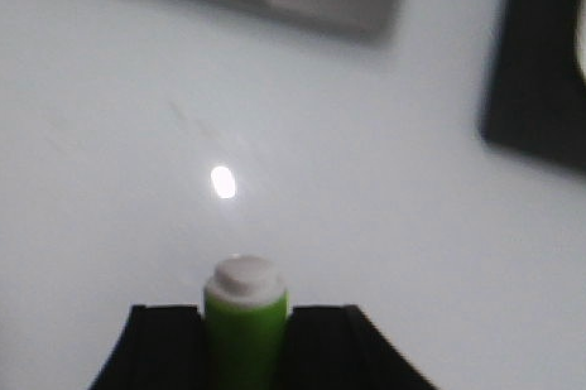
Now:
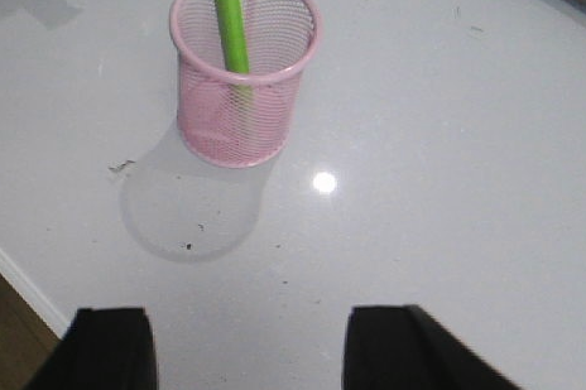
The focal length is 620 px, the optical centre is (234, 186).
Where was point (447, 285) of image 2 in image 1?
out of view
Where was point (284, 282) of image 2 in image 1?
out of view
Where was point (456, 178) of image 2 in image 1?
hidden
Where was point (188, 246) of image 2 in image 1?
out of view
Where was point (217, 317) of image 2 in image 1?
out of view
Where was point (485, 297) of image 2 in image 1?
out of view
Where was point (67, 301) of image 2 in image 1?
out of view
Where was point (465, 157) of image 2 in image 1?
hidden
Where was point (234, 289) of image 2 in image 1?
out of view
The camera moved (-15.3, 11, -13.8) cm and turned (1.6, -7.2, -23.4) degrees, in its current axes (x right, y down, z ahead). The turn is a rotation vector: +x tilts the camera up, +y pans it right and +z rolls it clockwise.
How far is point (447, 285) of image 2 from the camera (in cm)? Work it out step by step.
In image 1: out of view, so can't triangulate
Depth by eye: about 39.9 cm
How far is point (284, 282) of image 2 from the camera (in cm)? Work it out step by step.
In image 1: out of view, so can't triangulate
Depth by eye: about 39.2 cm
